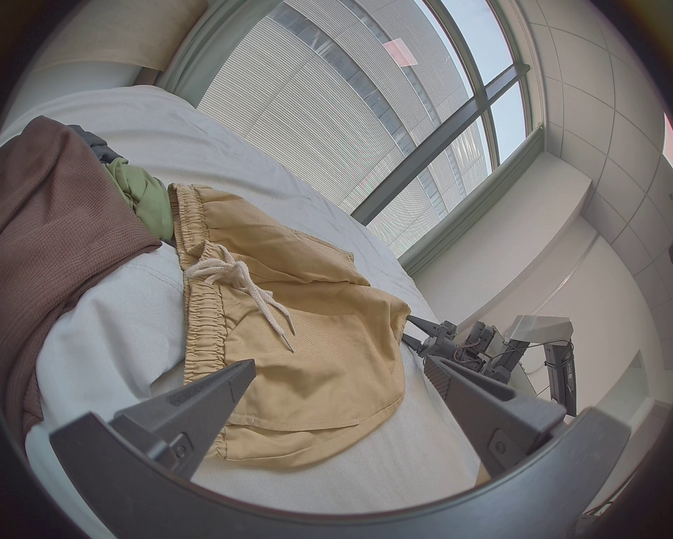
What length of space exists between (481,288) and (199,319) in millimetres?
2222

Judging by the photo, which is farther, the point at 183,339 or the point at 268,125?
the point at 268,125

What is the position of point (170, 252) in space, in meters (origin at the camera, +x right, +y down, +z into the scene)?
(-0.155, -0.017, 0.133)

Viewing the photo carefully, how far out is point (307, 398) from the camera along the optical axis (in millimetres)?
161

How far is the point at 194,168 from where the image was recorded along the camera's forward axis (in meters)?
0.262

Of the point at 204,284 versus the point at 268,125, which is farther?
the point at 268,125

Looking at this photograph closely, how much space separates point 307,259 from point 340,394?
17.3cm

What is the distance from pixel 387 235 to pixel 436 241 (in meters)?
0.543

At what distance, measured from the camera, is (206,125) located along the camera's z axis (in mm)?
469

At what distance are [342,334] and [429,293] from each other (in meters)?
1.944

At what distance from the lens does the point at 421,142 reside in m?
1.183

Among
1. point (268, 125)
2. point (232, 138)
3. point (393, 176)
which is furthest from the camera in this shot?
point (393, 176)

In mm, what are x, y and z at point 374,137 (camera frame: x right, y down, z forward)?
(278, -925, 1065)

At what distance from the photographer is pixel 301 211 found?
544 mm

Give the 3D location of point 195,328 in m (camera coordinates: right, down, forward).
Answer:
(-0.106, 0.044, 0.113)

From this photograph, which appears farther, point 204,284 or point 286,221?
point 286,221

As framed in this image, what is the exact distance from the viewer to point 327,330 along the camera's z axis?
0.246 meters

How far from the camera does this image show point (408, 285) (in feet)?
3.449

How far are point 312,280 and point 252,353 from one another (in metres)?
0.129

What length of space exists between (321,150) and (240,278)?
1155 millimetres

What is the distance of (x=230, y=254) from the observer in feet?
0.581

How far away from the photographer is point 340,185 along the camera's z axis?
124.4 centimetres

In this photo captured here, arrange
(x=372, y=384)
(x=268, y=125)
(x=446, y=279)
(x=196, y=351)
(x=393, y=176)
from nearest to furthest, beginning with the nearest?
(x=196, y=351)
(x=372, y=384)
(x=268, y=125)
(x=393, y=176)
(x=446, y=279)
